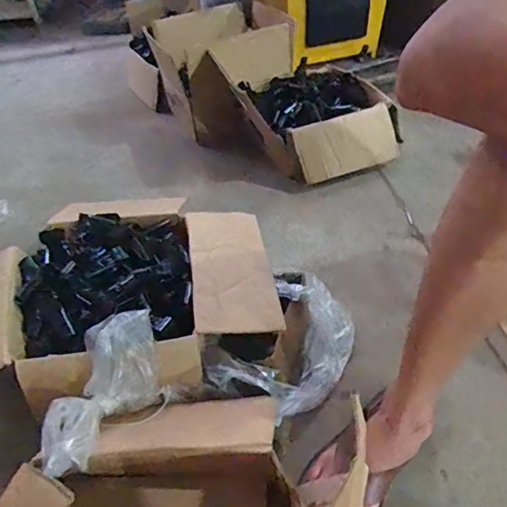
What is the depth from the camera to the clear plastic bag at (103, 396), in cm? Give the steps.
Opposite edges: (145, 309), (60, 477)
Real size across the line of sight ≈ 25.6 cm
Size in the image = √((145 - 60)² + (477 - 309)²) = 188 px
Focal length ≈ 500 px
Depth = focal length × real size / size in the image = 500 × 25.6 / 188 = 68.1 cm
